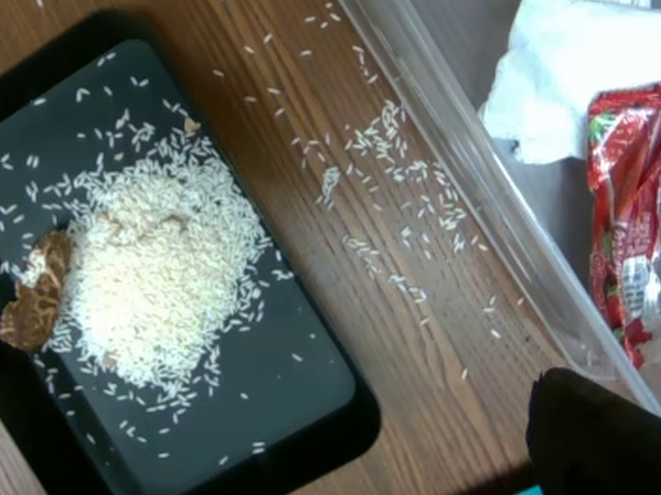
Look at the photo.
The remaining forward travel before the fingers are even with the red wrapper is 20.8 centimetres.
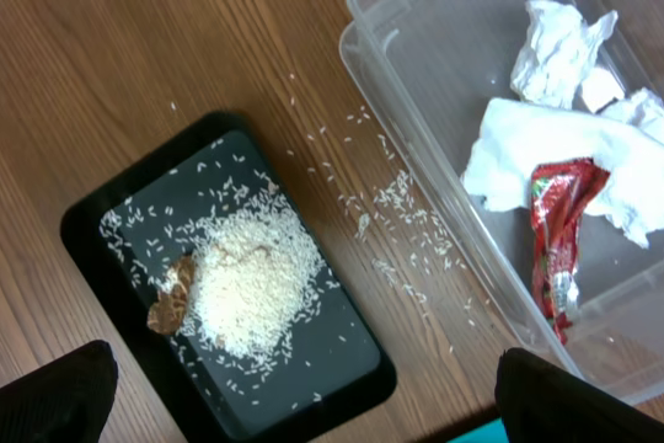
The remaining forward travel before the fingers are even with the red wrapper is 21.0 centimetres.
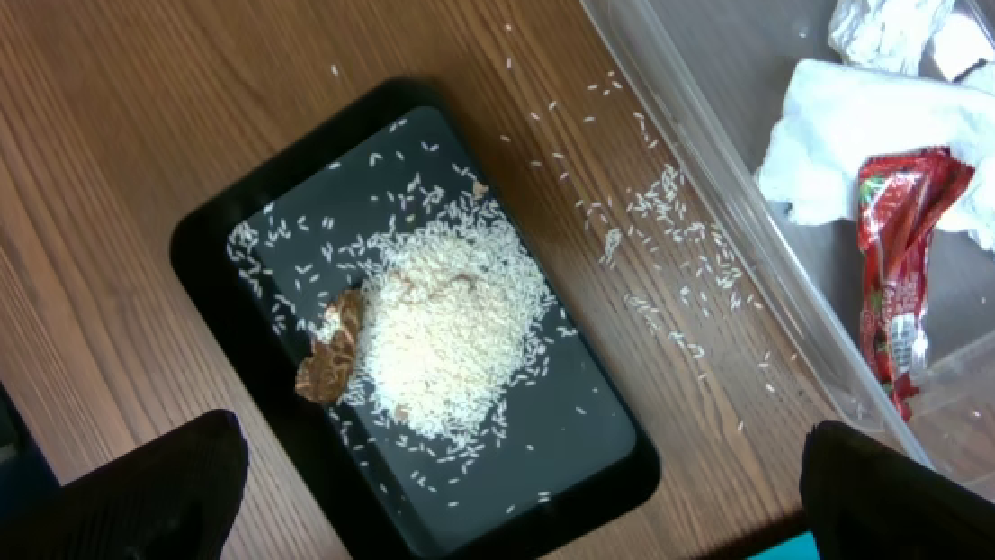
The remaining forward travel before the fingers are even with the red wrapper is 20.8 centimetres.
